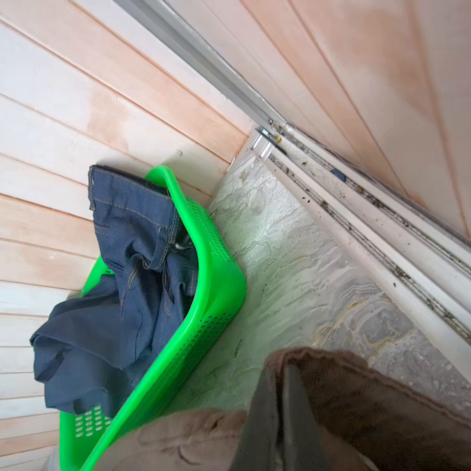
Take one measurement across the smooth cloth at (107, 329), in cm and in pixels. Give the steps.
Physical size ≈ 33.9 cm
Opposite edges: (78, 414), (158, 186)
Size in the image = √((158 - 78)² + (414 - 186)²) = 242 px
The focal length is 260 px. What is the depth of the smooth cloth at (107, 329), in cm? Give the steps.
Depth = focal length · physical size / size in the image = 260 · 33.9 / 242 = 36.4 cm
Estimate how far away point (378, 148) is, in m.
0.217
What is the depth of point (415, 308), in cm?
23.4
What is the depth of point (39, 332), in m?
0.385
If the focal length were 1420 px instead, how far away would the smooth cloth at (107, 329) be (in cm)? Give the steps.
Depth = focal length · physical size / size in the image = 1420 · 33.9 / 242 = 198.9 cm
